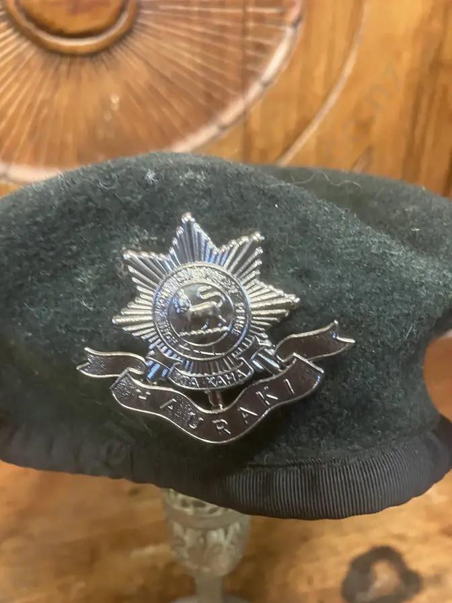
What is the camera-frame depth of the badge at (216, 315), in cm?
11.0
